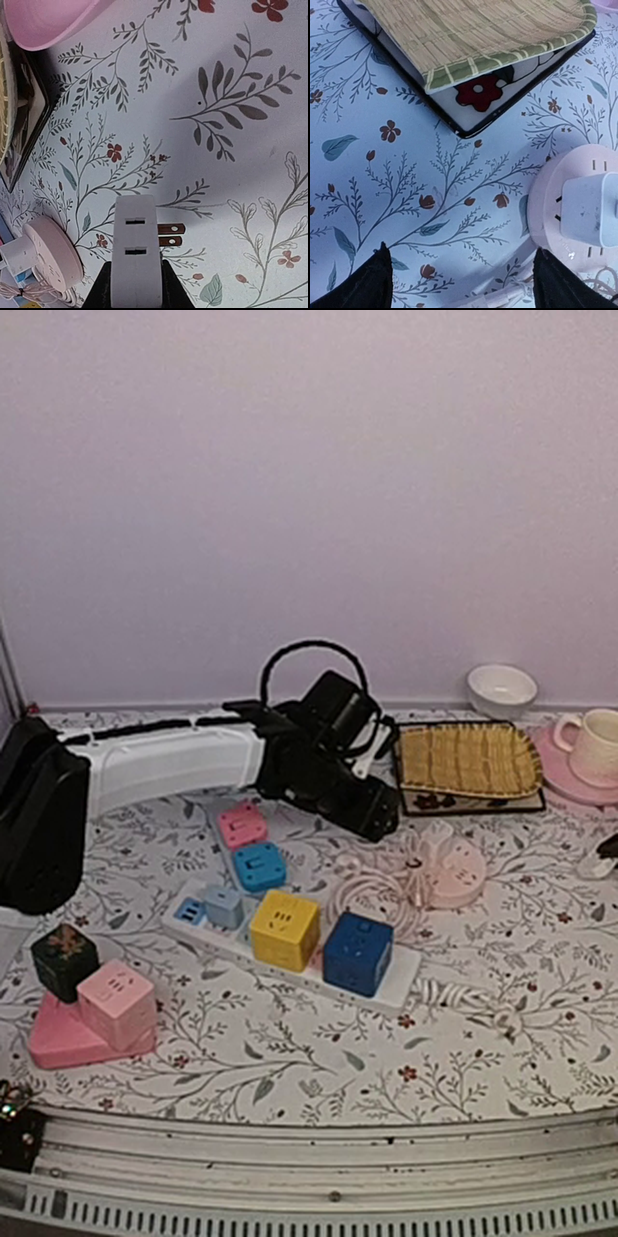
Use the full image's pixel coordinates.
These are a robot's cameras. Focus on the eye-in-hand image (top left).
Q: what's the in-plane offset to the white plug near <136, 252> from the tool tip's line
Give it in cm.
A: 0.1 cm left / 2.7 cm up
